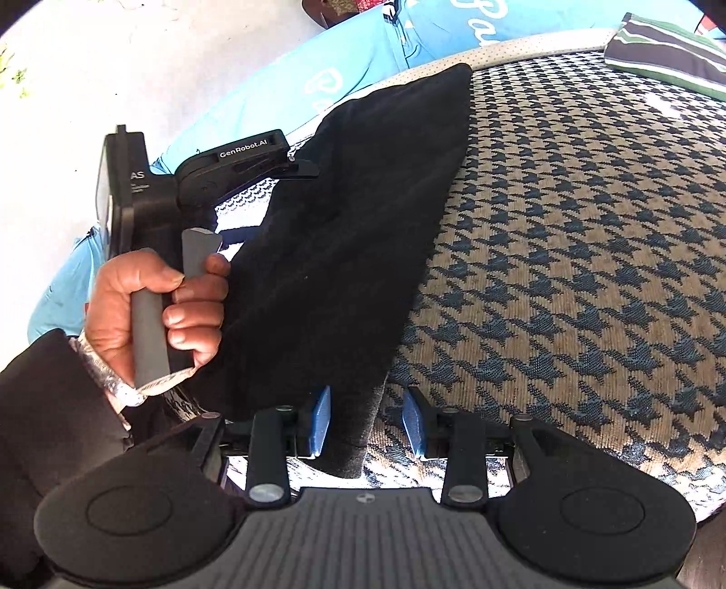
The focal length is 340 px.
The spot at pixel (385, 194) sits 259 millimetres from the camera.
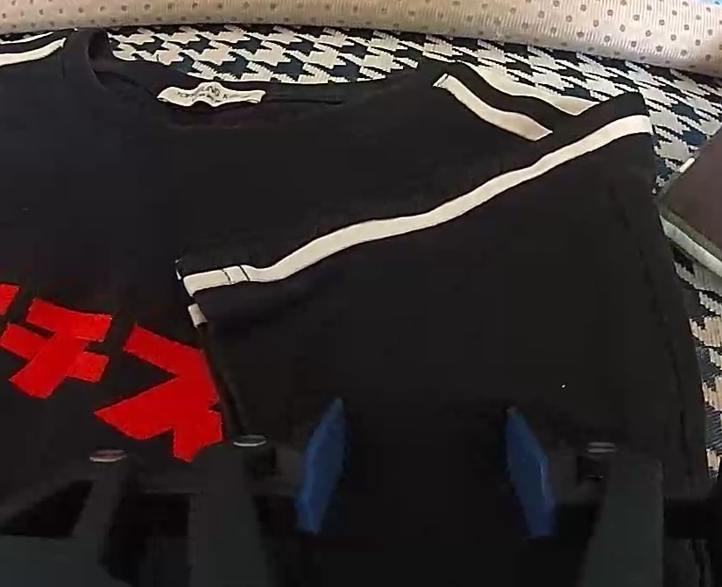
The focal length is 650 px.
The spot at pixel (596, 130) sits 194 millimetres from the camera.
